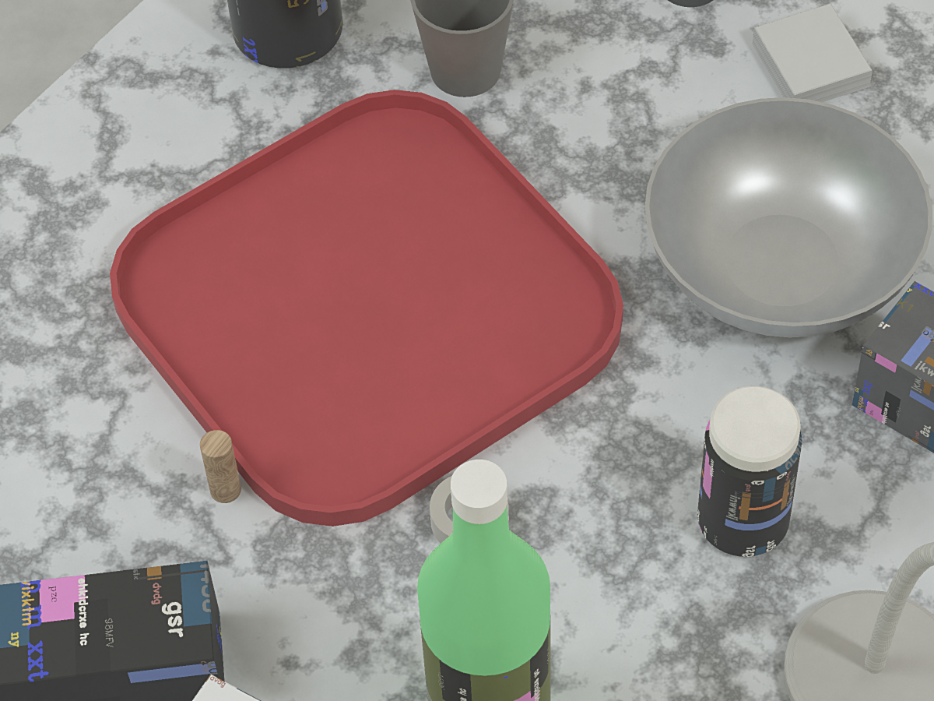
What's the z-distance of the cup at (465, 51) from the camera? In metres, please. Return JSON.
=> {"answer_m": 1.8}
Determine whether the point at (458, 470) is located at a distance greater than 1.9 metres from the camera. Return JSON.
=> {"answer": false}
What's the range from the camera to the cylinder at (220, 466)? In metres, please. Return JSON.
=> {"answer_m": 1.6}
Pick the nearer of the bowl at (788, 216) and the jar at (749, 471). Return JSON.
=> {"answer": "jar"}
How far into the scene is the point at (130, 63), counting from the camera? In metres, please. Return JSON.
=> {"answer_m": 1.9}
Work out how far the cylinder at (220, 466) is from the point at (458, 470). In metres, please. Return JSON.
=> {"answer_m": 0.3}
